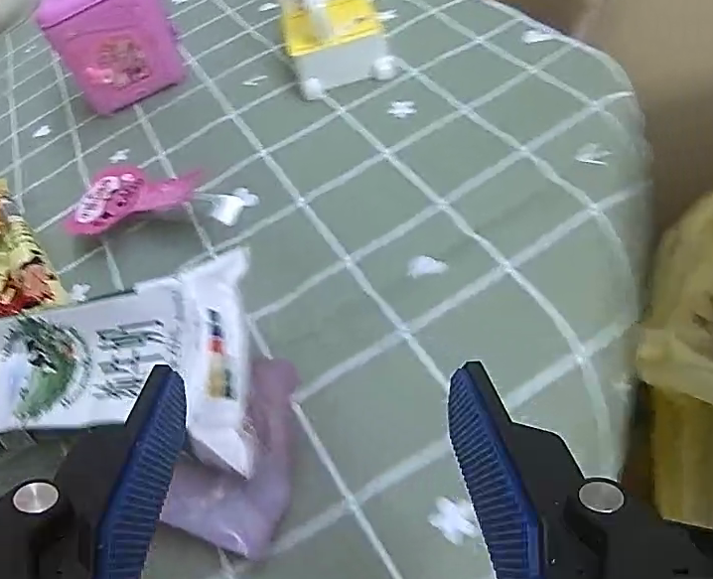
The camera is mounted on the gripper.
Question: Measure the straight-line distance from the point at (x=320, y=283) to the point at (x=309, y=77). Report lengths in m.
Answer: 0.142m

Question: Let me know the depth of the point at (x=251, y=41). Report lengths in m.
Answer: 0.407m

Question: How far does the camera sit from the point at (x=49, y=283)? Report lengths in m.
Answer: 0.284m

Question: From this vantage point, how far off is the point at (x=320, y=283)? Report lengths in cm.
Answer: 26.4cm

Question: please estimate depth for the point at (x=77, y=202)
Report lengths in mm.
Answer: 341mm

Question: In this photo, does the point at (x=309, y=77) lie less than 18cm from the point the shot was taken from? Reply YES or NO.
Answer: NO

